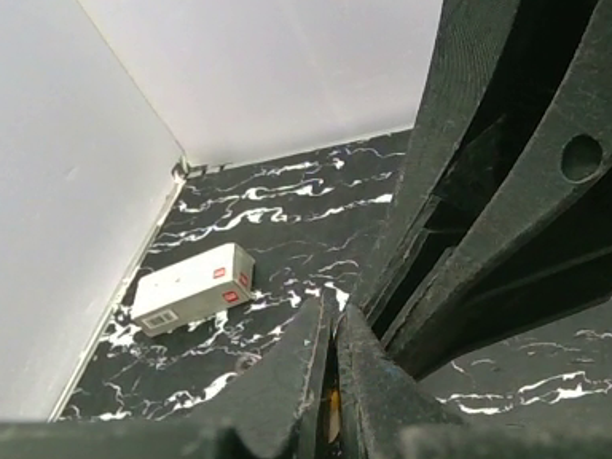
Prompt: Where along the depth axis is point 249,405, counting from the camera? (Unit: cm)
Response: approx. 8.6 centimeters

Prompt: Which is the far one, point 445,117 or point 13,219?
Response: point 13,219

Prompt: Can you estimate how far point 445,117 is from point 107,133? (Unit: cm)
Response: approx. 68.1 centimeters

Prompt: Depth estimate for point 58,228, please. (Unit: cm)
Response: approx. 68.2 centimeters

